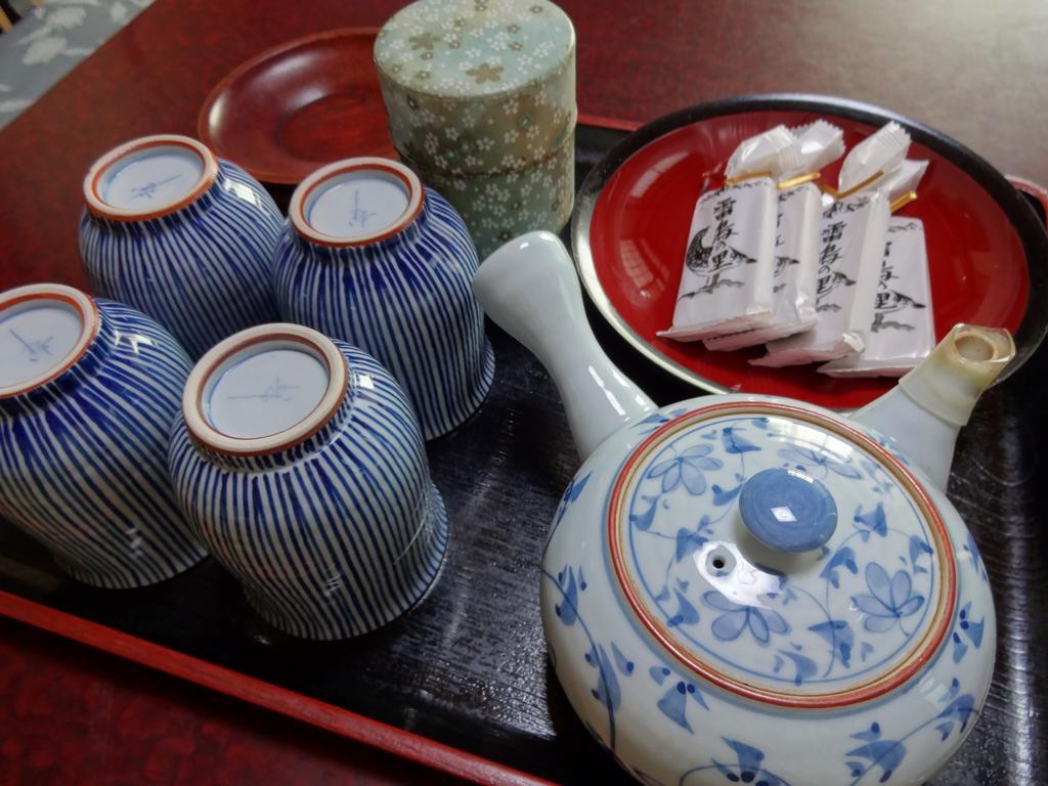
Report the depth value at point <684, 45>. Somewhere near 50.9 centimeters.
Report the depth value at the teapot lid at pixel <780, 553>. Somewhere near 22.8 centimeters.
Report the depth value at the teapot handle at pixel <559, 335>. Somewhere near 29.9 centimeters.
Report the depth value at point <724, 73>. Somewhere near 48.9 centimeters.
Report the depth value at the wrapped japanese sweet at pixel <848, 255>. Somewhere near 35.9 centimeters.
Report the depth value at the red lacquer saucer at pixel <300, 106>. Somewhere near 46.8 centimeters.
